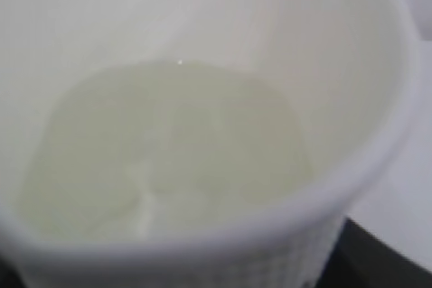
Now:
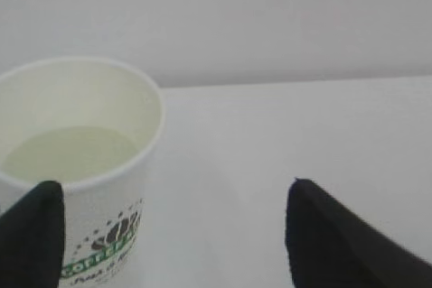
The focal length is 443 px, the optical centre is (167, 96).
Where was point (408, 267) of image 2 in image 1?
on the gripper
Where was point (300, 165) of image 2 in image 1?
out of view
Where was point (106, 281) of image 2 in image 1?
out of view
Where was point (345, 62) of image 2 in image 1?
out of view
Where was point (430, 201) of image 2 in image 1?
out of view
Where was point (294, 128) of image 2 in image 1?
out of view
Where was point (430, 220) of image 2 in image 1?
out of view
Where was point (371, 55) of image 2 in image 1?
out of view
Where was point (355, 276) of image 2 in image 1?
on the gripper
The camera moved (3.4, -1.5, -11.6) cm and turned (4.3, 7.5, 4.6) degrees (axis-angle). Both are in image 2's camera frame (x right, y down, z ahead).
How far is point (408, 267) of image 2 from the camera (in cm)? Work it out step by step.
Match in image 1: it moves with the camera, so can't triangulate
Estimated depth ≈ 7.4 cm
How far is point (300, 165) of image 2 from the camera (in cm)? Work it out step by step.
Match in image 1: out of view, so can't triangulate
Estimated depth ≈ 34.9 cm
